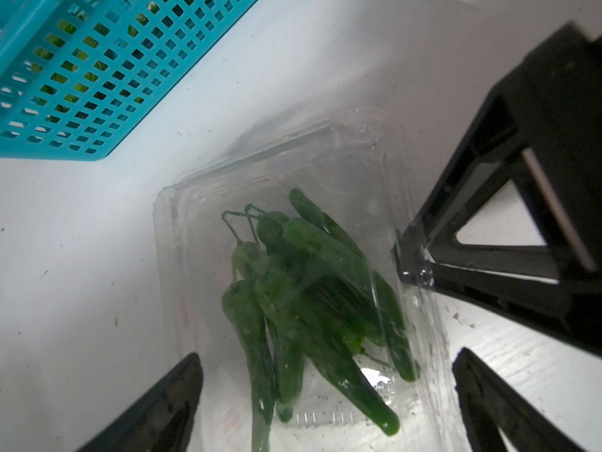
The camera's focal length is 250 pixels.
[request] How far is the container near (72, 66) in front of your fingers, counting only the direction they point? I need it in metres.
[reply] 0.131 m
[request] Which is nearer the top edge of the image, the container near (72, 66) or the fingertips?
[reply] the container near (72, 66)
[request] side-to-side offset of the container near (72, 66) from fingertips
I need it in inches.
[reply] left by 6.6 in
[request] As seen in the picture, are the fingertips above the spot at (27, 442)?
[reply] yes
